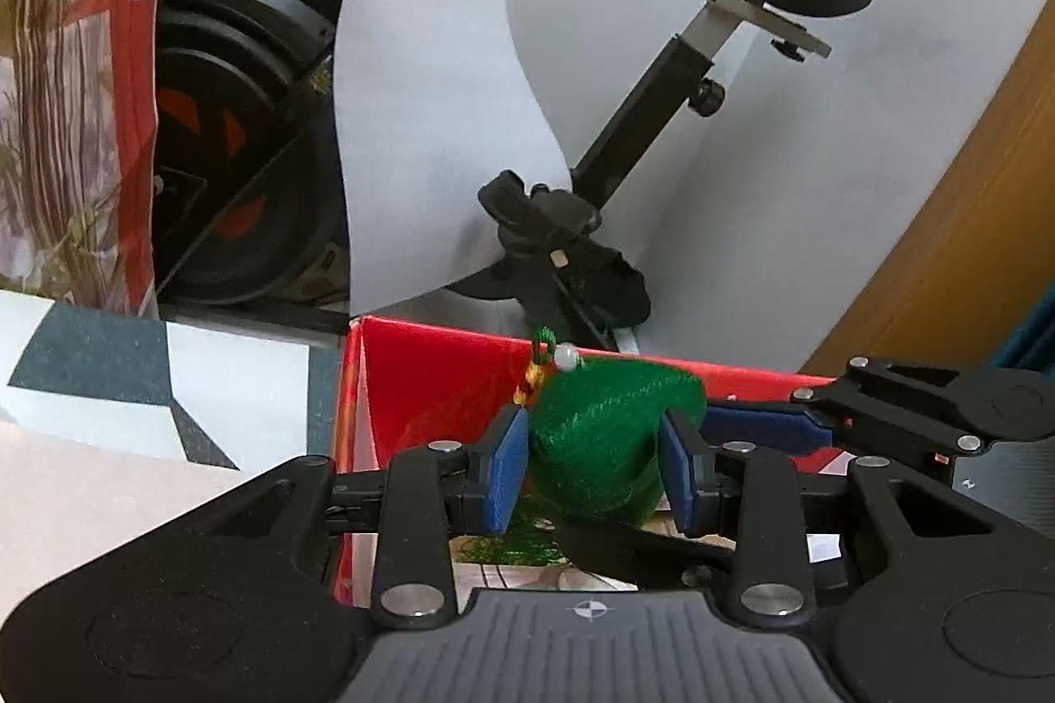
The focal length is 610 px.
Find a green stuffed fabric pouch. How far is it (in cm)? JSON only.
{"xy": [604, 451], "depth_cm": 14.7}
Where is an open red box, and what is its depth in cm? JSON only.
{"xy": [434, 378], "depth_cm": 23.2}
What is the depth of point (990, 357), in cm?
83.9
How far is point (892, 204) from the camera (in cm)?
72.3
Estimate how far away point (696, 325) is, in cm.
112.3
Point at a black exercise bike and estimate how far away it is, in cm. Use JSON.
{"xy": [277, 68], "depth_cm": 63.2}
